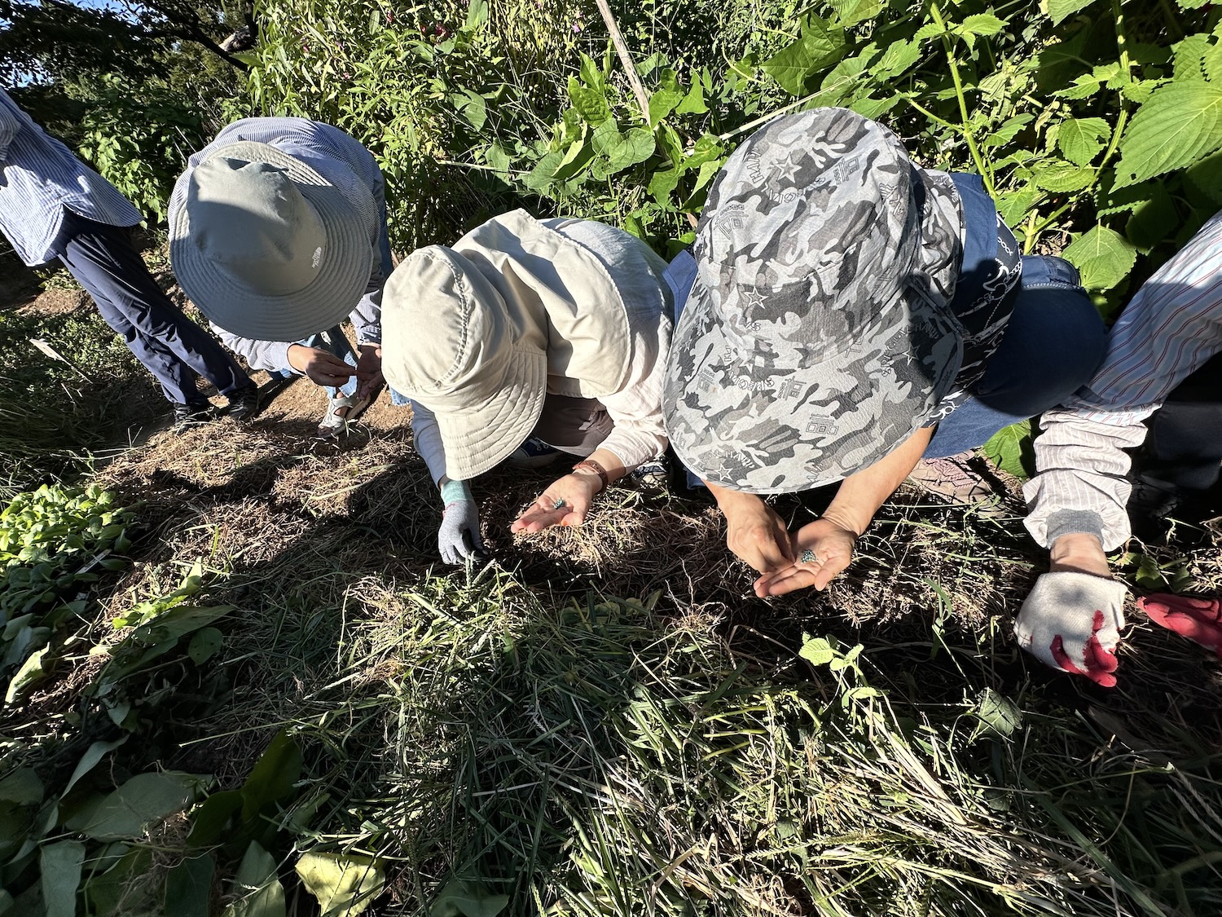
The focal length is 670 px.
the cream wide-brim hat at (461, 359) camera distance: 730 mm
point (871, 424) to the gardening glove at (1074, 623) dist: 389 mm
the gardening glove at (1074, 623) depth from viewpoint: 733 mm
